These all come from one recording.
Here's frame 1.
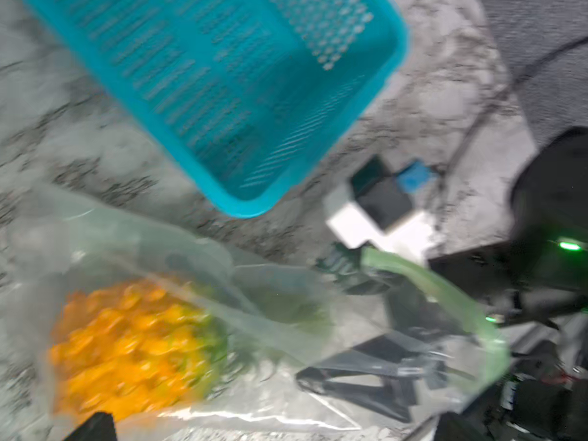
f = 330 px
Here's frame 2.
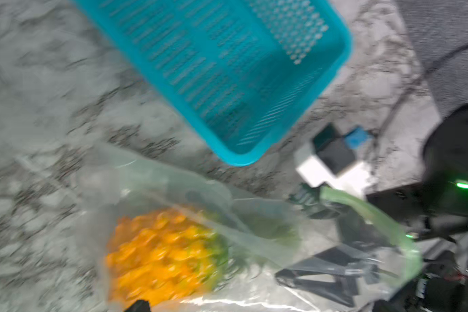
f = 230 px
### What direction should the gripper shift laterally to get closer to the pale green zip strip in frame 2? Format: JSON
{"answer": "right"}

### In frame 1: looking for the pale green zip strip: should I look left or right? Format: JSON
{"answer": "right"}

